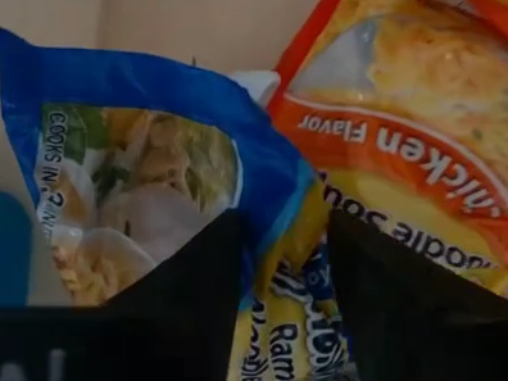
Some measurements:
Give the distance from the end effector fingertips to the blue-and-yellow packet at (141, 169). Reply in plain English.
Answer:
Around 4.2 cm, I'd say.
